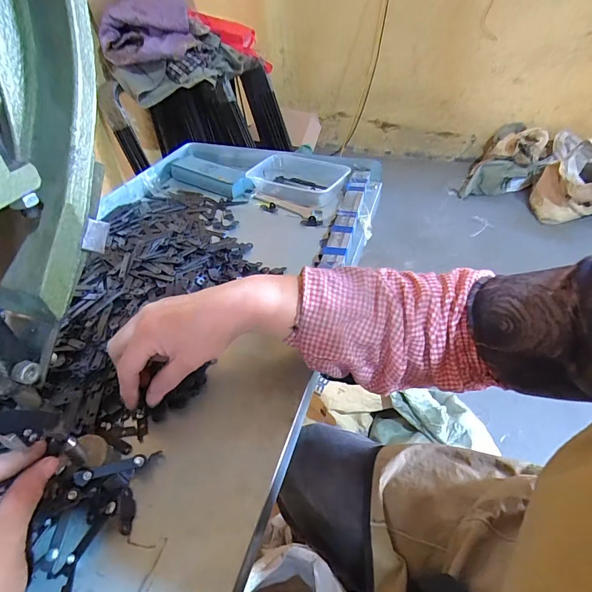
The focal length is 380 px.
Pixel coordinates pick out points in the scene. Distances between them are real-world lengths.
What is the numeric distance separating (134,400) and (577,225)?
244.8 centimetres

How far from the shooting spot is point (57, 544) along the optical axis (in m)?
0.274

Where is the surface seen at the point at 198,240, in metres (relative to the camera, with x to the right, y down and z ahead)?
(-0.140, -0.080, 0.547)

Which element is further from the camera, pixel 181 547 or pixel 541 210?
pixel 541 210

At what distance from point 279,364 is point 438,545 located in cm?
27.3

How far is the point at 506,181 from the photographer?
225.4 centimetres

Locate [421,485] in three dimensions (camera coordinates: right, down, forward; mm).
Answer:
(154, 233, 470)

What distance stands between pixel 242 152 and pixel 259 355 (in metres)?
0.499

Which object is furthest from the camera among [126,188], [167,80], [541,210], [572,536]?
[541,210]

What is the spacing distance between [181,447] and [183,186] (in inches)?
20.21

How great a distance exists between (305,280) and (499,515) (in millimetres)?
332

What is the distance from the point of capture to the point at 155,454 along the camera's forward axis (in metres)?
0.325

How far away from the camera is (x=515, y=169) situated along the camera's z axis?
7.239 feet

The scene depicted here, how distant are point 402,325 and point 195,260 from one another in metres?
0.290

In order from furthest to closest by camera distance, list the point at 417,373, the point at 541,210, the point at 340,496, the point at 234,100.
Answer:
1. the point at 541,210
2. the point at 234,100
3. the point at 340,496
4. the point at 417,373

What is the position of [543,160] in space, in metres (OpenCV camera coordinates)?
(1.463, -0.798, 2.251)

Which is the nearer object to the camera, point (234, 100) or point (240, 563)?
point (240, 563)

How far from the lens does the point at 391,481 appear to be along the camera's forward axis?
18.94 inches

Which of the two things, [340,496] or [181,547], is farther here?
[340,496]

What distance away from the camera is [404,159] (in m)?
2.630

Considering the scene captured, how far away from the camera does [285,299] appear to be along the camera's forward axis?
334 millimetres

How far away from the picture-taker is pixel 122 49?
129.2cm

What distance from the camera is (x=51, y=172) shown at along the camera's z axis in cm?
20.8
